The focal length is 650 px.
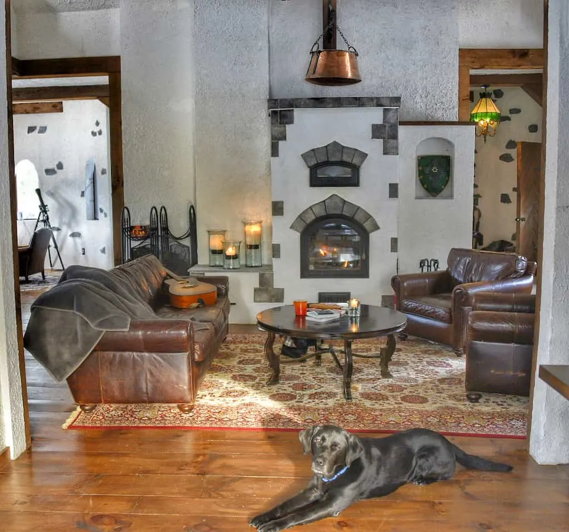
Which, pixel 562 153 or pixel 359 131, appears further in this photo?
pixel 359 131

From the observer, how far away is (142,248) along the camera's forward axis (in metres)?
7.17

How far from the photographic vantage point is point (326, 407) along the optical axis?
153 inches

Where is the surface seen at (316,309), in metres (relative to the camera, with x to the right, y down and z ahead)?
(0.22, 0.30, 4.54)

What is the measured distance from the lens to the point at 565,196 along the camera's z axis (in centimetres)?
296

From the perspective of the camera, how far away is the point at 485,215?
10.4 meters

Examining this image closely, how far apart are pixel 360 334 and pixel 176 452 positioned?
4.29 feet

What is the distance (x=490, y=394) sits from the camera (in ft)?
13.6

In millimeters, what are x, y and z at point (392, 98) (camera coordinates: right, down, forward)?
(1046, -1628, 6266)

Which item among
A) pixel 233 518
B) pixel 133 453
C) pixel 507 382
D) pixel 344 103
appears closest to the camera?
pixel 233 518

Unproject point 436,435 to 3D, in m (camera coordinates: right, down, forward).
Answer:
(0.69, 0.77, 2.94)

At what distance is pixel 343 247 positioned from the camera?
6535 mm

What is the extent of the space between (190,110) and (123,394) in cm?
422

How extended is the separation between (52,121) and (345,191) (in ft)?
22.7

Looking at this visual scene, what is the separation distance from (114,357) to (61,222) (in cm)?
825

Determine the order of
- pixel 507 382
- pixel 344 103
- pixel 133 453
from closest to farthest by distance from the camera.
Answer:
1. pixel 133 453
2. pixel 507 382
3. pixel 344 103

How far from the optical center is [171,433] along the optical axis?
3516mm

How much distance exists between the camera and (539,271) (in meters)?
3.10

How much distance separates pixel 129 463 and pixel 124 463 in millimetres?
27

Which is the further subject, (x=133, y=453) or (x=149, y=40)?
(x=149, y=40)

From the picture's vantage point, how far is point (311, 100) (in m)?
6.32

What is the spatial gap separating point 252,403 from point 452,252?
2.77 meters
